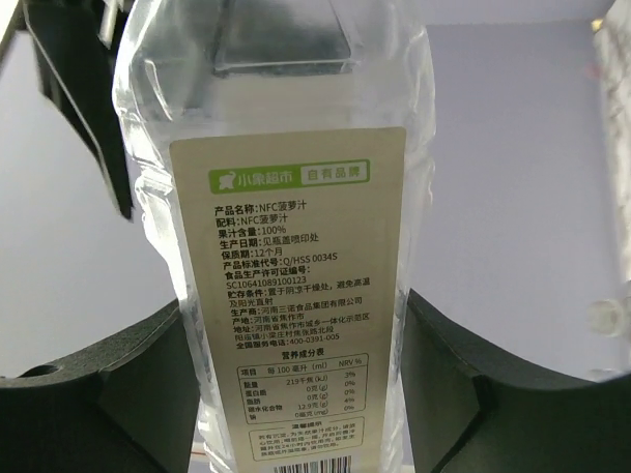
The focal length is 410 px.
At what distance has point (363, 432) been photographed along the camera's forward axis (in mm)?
128

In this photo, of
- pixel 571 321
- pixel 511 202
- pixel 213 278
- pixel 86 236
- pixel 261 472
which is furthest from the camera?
pixel 86 236

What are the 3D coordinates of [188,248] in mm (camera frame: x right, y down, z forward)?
(-30, 3, 97)

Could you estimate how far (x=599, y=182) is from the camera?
666 millimetres

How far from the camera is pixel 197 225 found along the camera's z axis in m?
0.095

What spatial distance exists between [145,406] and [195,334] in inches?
1.20

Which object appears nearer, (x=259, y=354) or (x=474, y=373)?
(x=474, y=373)

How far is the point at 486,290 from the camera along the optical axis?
25.09 inches

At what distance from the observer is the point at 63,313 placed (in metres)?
0.696

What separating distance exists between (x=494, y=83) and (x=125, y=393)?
0.830m

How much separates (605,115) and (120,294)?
0.883 metres

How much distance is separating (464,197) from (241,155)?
0.660m

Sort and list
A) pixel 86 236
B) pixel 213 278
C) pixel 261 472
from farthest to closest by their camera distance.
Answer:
pixel 86 236
pixel 261 472
pixel 213 278

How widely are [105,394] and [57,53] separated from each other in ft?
0.463

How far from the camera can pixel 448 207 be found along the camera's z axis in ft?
2.259

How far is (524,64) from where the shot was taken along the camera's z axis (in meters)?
0.754

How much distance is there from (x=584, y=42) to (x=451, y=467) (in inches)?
36.13

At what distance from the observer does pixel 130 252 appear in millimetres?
714

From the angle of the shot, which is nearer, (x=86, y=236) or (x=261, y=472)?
(x=261, y=472)

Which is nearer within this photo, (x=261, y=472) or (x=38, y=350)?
(x=261, y=472)

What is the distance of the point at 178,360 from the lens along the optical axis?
10.8cm

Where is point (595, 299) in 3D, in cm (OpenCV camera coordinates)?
(43.2, 9.8, 61.1)

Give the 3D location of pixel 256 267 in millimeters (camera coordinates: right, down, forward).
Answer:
(-14, 8, 100)
